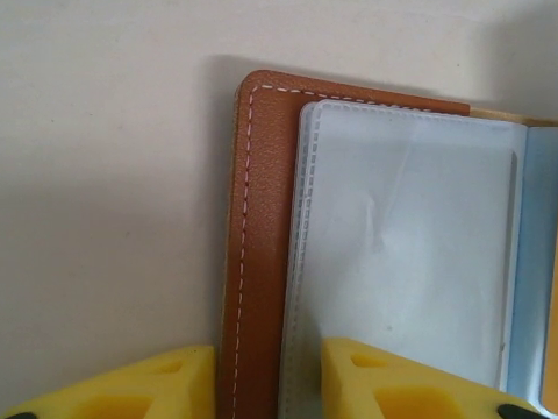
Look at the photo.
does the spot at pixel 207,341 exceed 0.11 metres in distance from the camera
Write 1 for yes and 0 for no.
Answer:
0
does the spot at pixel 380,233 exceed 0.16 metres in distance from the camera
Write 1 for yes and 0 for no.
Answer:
0
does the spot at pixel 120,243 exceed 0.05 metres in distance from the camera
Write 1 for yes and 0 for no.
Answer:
1
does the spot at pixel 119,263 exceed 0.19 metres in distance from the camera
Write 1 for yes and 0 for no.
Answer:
0
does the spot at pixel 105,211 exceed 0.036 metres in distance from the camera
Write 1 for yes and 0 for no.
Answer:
1
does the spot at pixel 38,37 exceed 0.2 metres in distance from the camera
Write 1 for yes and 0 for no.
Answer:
0
